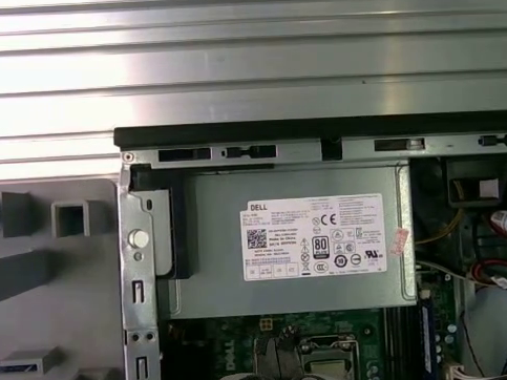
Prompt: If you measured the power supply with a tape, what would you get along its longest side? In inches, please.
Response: 4.5

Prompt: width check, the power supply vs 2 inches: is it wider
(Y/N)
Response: Y

